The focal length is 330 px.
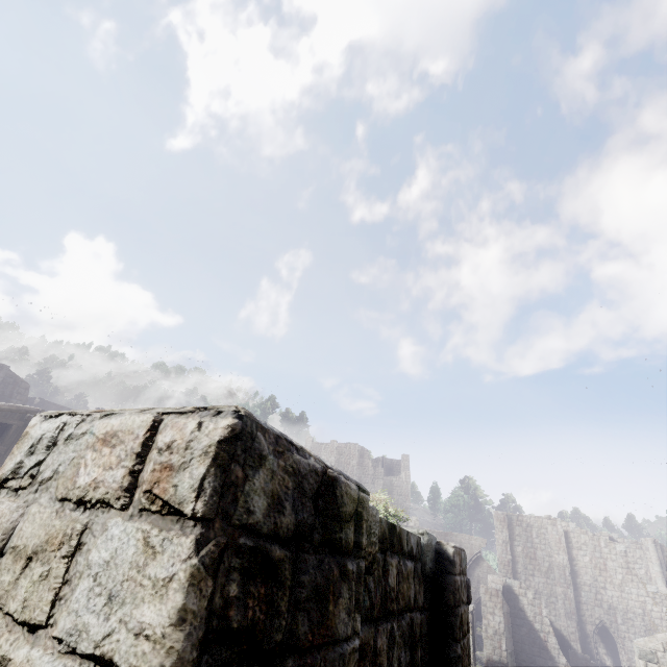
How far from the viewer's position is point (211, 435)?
109cm

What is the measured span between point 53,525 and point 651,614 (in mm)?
45977

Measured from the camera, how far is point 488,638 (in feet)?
70.1

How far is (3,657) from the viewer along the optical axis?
3.14 ft

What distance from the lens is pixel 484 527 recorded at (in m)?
74.1

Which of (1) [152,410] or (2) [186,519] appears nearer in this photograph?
(2) [186,519]

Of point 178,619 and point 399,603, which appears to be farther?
point 399,603

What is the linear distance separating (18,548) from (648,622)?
151ft

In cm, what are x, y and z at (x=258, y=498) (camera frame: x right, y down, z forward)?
(-25, 56, 113)

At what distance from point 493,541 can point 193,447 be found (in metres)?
90.9

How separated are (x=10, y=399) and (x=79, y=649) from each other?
36.6 m

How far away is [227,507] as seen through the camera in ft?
3.30

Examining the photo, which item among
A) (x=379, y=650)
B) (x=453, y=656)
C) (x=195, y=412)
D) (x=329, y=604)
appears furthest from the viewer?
(x=453, y=656)

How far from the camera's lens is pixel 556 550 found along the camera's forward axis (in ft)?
109

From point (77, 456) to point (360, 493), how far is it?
136cm

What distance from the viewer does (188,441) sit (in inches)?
44.1

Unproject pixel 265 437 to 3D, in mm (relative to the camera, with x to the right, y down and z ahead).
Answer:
(-247, 375, 1206)

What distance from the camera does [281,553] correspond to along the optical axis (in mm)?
1204

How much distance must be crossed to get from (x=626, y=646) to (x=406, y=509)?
3207cm

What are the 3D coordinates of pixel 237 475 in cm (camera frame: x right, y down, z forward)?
(-31, 45, 106)

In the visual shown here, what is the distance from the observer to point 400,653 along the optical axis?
306 cm

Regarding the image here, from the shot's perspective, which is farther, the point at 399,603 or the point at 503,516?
the point at 503,516

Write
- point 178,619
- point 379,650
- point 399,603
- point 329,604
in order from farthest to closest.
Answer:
point 399,603, point 379,650, point 329,604, point 178,619
